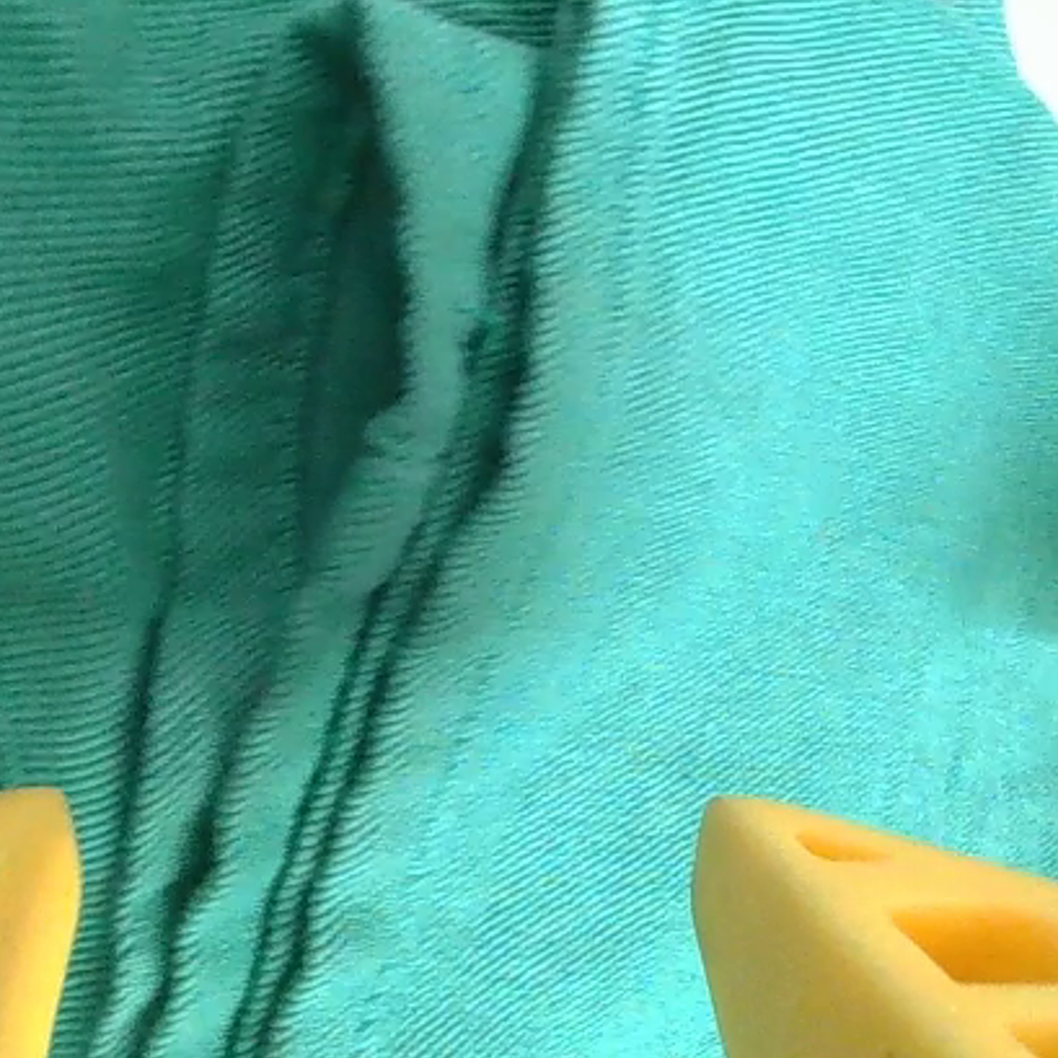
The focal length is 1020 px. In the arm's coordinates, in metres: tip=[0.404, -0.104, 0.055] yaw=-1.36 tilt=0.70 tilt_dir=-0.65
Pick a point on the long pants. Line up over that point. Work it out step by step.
Long pants: at (810, 438)
Spot straight below the gripper: (284, 780)
Offset right in the image: about 0.092 m
Offset up in the image: about 0.039 m
Image right, in the arm's axes = (cos(yaw), sin(yaw)) = (cos(-1.36), sin(-1.36)) = (0.209, -0.978)
Image up, in the arm's axes = (-sin(yaw), cos(yaw)) = (0.978, 0.209)
Move = offset right * image right + offset up * image up = 0.092 * (0.209, -0.978) + 0.039 * (0.978, 0.209) = (0.057, -0.082) m
Goal = tip + move = (0.404, -0.104) + (0.057, -0.082) = (0.461, -0.186) m
Distance to move = sqrt(0.057^2 + (-0.082)^2) = 0.100 m
Lined up before moving (within 0.02 m)? 0.100 >= 0.02, so no
